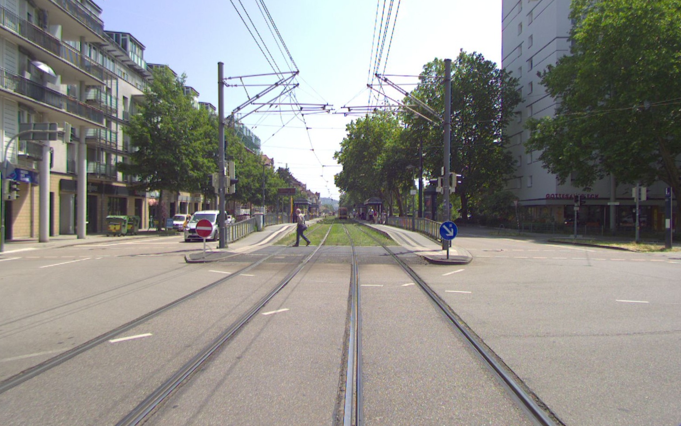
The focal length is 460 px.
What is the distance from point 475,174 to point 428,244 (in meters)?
38.2

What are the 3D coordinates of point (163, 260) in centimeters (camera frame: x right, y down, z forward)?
(-585, 150, 1481)

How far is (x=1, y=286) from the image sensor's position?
9495 millimetres

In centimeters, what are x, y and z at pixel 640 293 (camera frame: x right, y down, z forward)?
(564, 146, 911)

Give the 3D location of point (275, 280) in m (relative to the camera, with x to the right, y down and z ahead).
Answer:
(-1.47, 1.45, 10.22)

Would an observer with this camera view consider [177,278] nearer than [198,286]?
No

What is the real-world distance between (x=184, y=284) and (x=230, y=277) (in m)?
1.45

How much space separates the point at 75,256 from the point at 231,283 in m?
10.3

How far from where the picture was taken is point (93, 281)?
10111 millimetres

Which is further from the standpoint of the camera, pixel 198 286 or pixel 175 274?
pixel 175 274

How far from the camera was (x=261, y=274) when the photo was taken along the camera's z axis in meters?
11.0

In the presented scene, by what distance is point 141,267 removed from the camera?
12.9 m

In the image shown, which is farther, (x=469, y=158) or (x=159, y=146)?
(x=469, y=158)

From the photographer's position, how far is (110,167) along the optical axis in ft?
119

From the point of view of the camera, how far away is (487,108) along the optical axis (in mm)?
56750

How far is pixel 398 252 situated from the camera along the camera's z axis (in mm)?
17623

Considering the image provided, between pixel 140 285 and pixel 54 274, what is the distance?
3.67 m

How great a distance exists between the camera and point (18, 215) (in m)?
27.4

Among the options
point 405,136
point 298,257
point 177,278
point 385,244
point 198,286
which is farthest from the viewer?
point 405,136

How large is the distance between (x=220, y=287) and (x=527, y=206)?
4609cm

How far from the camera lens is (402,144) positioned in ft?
234

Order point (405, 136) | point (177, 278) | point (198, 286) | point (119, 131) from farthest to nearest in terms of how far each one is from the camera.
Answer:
point (405, 136) > point (119, 131) > point (177, 278) > point (198, 286)

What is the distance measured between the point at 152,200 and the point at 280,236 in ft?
90.7
